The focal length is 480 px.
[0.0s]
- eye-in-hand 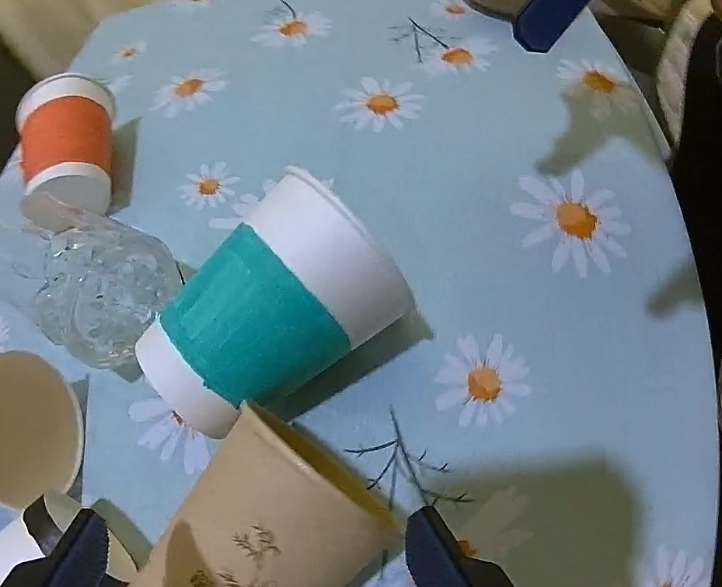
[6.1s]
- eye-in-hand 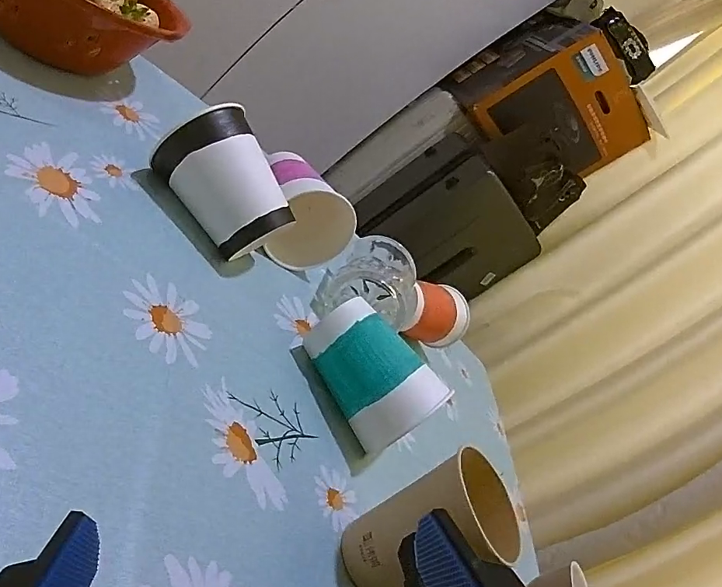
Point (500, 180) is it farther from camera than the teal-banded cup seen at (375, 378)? Yes
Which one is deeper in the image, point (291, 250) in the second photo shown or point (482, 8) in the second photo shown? point (482, 8) in the second photo shown
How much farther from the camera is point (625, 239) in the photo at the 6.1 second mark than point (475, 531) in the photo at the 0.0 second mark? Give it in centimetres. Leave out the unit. 110.9
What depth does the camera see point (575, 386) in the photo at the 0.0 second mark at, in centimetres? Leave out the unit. 19.1
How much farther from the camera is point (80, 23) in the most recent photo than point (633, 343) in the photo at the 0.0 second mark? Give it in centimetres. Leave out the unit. 5.9
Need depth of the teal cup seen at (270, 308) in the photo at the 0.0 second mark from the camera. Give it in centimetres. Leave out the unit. 15.6
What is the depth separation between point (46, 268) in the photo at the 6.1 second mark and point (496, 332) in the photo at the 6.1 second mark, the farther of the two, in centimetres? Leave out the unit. 121.2
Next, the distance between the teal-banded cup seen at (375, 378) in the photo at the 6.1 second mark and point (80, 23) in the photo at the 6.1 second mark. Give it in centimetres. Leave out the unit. 31.8
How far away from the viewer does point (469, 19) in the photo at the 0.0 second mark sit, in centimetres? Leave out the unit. 33.3
